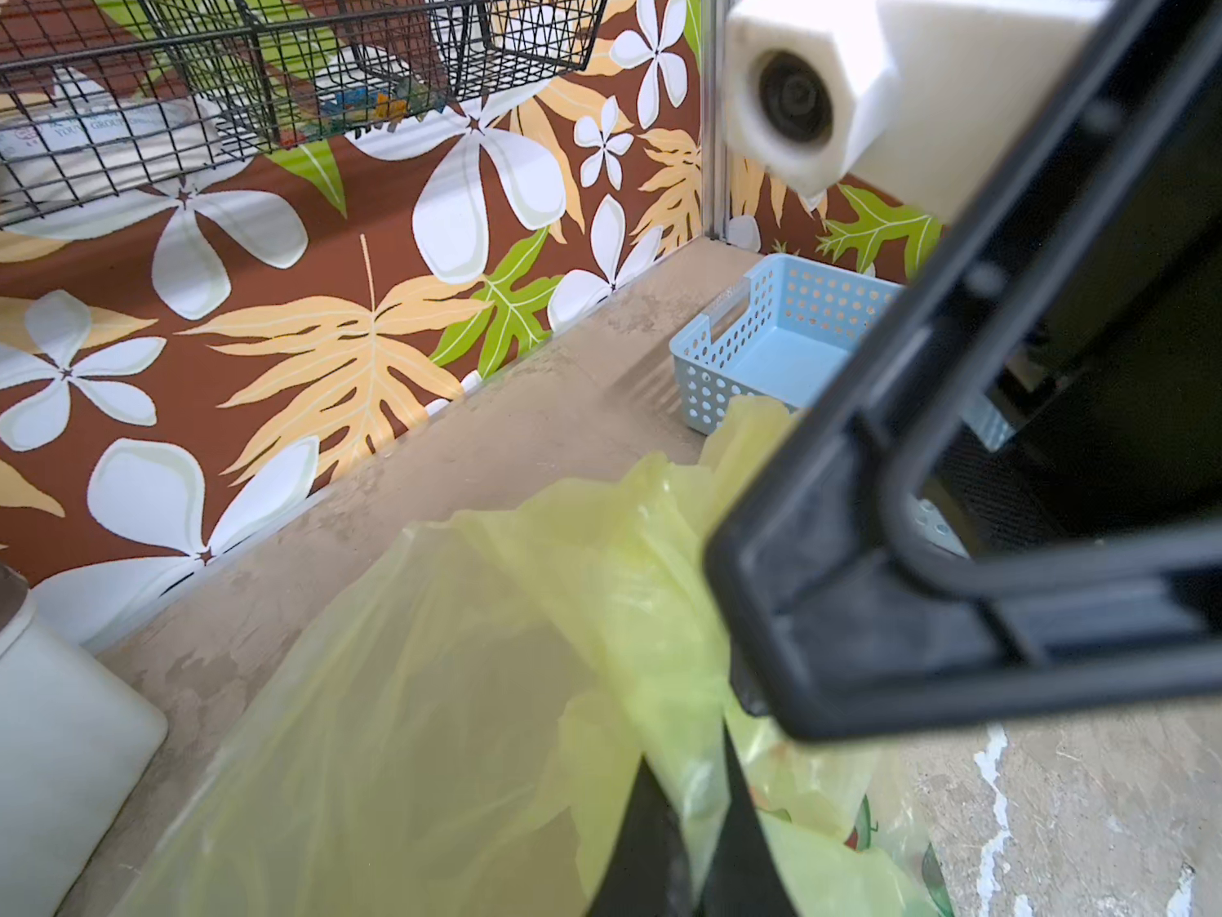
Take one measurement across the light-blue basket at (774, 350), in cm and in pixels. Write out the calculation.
Real span ≈ 23.0 cm
Opposite edges: (686, 421), (851, 272)
Span in pixels = √((851 − 686)² + (421 − 272)²) = 222 px
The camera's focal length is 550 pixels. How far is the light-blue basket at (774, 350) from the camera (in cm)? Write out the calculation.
Distance from the camera = focal length × real span / span in pixels = 550 × 23.0 / 222 = 57.0 cm
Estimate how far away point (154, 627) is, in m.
0.394
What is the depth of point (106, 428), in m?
0.375
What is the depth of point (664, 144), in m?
0.732
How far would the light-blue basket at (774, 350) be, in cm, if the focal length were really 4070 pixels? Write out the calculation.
Distance from the camera = focal length × real span / span in pixels = 4070 × 23.0 / 222 = 421.7 cm
